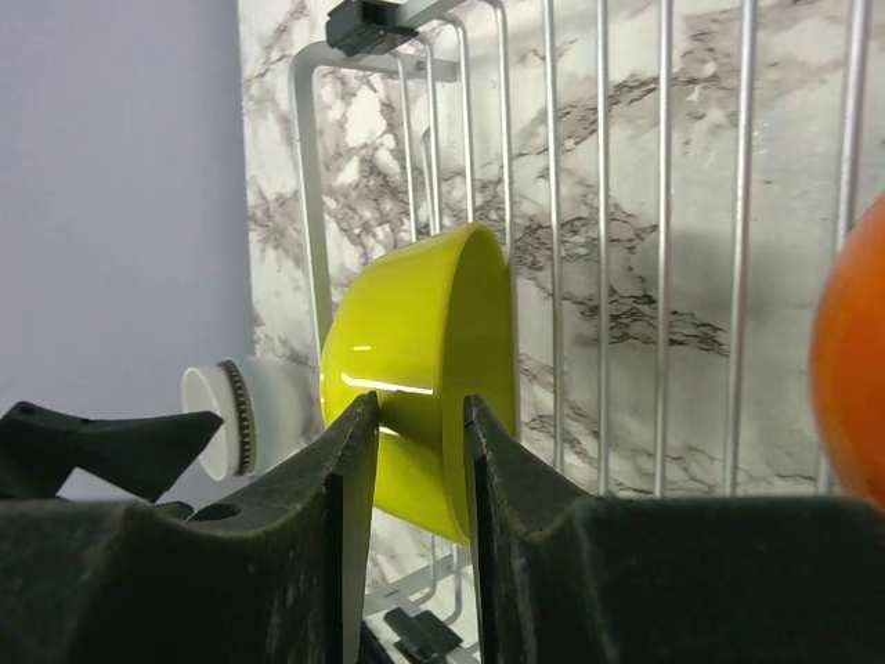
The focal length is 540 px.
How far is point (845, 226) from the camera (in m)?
0.166
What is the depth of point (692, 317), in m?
0.211
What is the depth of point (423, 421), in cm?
14.5
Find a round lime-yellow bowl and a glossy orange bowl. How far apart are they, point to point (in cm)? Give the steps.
Round lime-yellow bowl: pixel (419, 338), depth ≈ 15.0 cm
Glossy orange bowl: pixel (849, 324), depth ≈ 10.5 cm
Offset in the image plane ≈ 8.7 cm
Depth offset = 15.0 - 10.5 = 4.5 cm
Straight-line distance = sqrt(offset in the image plane^2 + depth offset^2) = sqrt(8.7^2 + 4.5^2) = 9.8 cm
